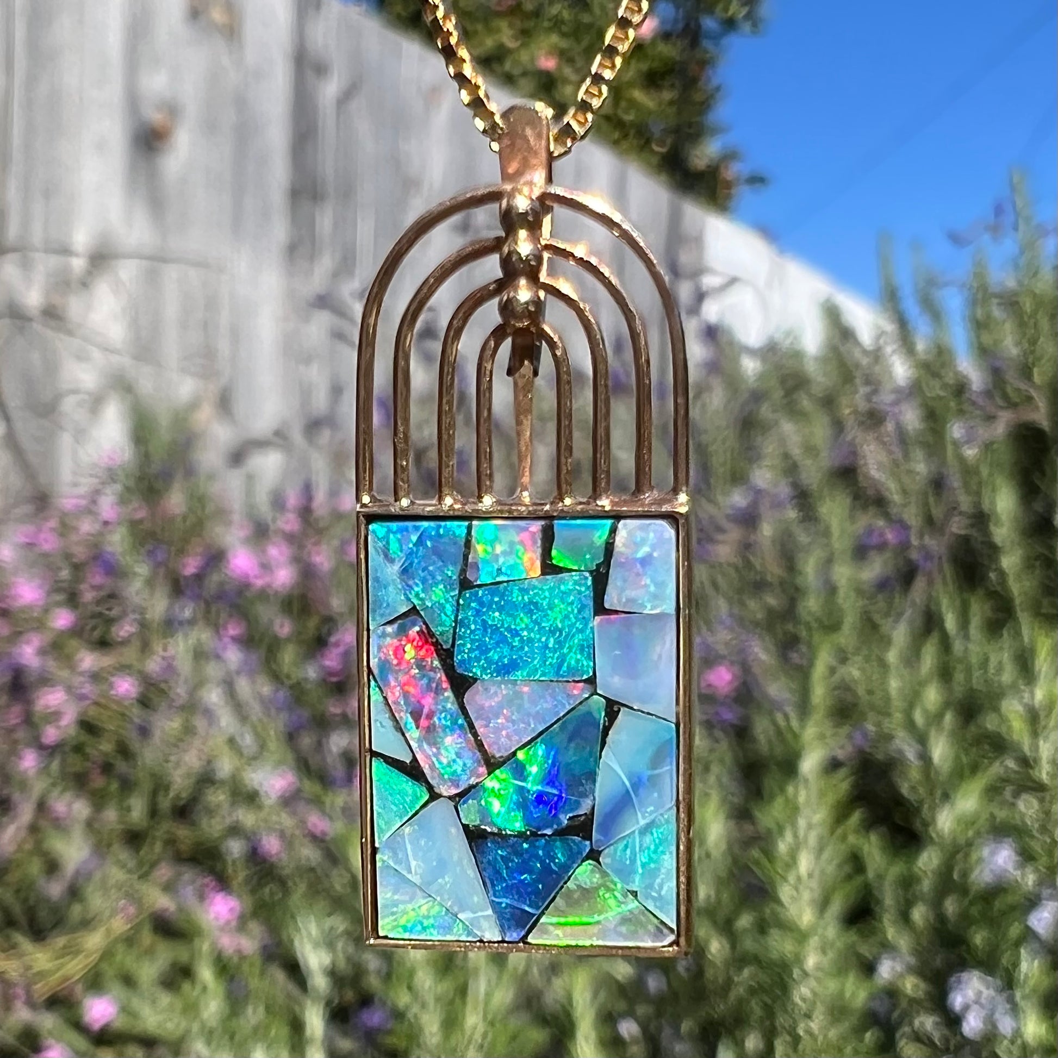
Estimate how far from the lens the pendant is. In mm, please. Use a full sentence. Relative to the camera, the pendant sits at a depth of 74mm.
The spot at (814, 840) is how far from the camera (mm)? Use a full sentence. The z-distance from the camera to the spot at (814, 840) is 93mm.
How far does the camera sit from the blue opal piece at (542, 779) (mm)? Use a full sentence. The camera is separated from the blue opal piece at (542, 779) by 75mm.
